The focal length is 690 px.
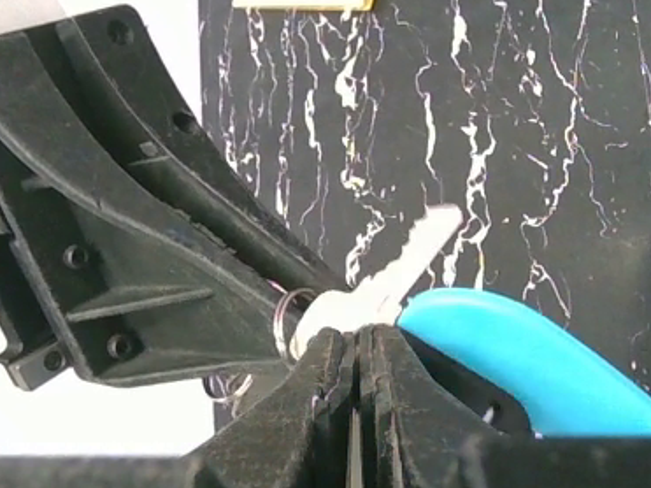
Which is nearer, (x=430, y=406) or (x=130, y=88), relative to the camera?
(x=430, y=406)

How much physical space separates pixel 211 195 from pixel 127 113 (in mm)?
35

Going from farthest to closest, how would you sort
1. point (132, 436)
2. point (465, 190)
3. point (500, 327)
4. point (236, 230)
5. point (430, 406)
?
point (132, 436) → point (465, 190) → point (236, 230) → point (500, 327) → point (430, 406)

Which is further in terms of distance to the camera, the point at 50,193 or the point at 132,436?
the point at 132,436

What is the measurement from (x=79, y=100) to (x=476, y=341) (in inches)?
5.09

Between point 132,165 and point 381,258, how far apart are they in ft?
1.100

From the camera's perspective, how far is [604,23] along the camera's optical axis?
0.376m

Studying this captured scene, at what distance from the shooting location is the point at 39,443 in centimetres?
66.9

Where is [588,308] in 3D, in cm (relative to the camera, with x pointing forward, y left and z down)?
(37.3, -14.6, 3.5)

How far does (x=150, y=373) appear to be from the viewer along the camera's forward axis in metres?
0.200

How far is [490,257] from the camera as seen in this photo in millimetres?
433

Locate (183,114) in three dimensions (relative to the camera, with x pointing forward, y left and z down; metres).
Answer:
(0.207, 0.041, -0.038)

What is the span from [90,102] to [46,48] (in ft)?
0.061

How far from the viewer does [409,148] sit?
0.500m

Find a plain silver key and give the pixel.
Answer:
(400, 264)

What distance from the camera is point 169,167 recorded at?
19.4cm

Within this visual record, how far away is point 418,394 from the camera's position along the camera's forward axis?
0.333 feet

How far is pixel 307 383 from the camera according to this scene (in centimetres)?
10.8
